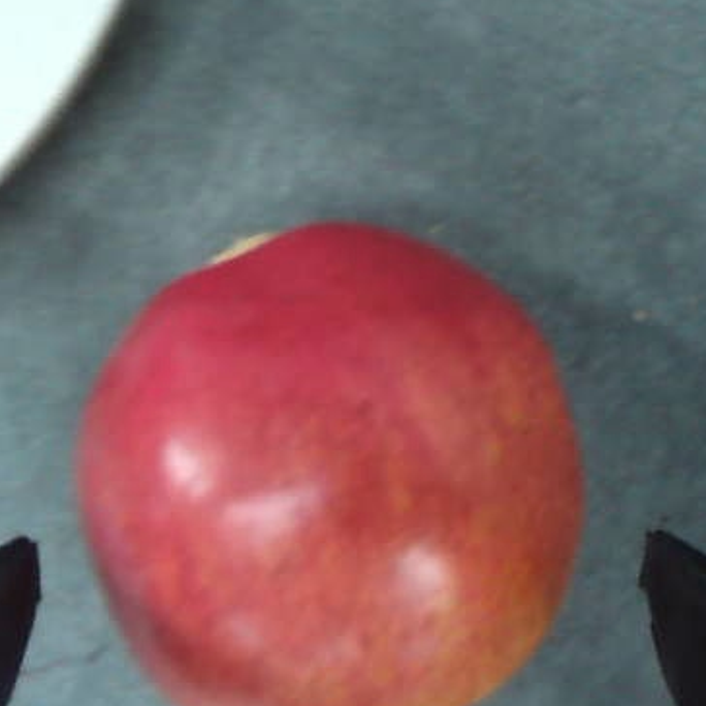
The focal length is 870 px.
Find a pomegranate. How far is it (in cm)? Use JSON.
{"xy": [328, 462], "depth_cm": 10.5}
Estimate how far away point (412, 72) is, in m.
0.18
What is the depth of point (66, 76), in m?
0.17
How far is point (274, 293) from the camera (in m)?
0.12
